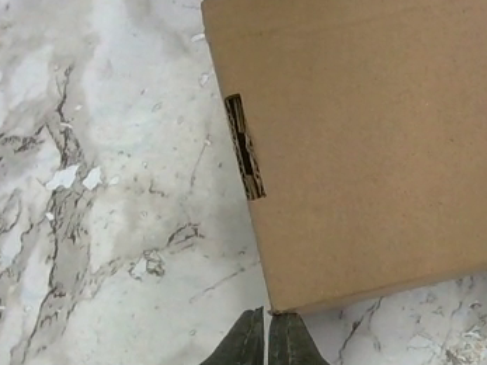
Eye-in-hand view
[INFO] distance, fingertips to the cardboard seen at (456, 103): 3.0 in
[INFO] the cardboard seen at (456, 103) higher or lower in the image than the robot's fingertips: higher
